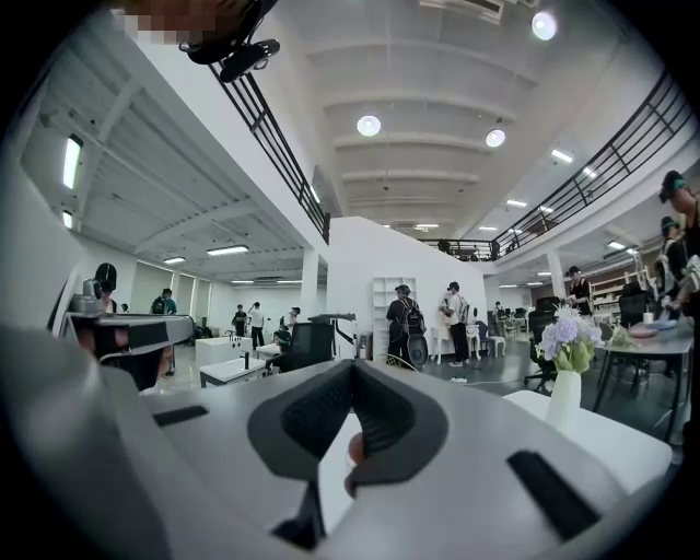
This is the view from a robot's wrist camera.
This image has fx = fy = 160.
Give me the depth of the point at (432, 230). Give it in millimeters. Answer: About 9953mm.
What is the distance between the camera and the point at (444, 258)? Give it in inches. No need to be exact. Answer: About 164in.
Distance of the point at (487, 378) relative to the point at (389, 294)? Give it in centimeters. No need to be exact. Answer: About 270cm.
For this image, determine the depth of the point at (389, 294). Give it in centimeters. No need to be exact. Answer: About 395cm.
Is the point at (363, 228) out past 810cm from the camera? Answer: No.
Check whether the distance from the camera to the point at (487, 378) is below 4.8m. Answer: Yes.
